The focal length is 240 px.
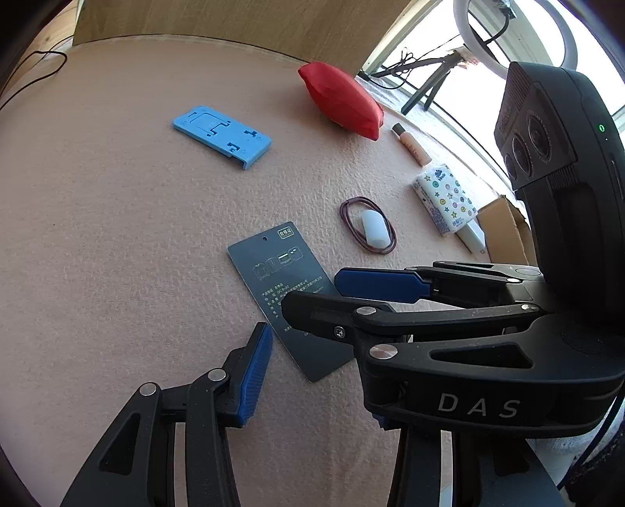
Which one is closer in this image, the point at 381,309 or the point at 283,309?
the point at 381,309

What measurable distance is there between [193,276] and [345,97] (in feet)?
0.66

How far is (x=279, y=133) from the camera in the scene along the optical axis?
0.604 feet

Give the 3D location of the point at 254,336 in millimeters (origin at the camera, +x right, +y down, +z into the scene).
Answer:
(-27, 32, 104)

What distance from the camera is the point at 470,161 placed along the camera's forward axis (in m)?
0.48

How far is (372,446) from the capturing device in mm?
124

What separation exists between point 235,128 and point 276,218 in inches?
3.29

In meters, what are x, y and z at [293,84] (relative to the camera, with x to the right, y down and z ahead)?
(-0.025, -0.221, 0.230)

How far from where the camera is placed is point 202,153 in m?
0.14

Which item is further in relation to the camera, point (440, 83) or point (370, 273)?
point (440, 83)

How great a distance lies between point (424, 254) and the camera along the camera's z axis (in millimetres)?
215

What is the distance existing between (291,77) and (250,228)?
240 mm

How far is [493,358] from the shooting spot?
4.4cm

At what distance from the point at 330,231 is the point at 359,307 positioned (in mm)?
92

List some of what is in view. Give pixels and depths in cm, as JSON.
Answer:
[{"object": "card", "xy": [281, 280], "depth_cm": 13.9}, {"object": "cardboard box", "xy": [507, 226], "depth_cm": 27.6}, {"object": "tripod", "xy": [429, 81], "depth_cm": 31.2}]

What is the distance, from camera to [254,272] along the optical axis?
13.4 cm

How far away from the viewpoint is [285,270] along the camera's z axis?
0.468 ft

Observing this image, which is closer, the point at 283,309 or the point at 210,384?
the point at 210,384
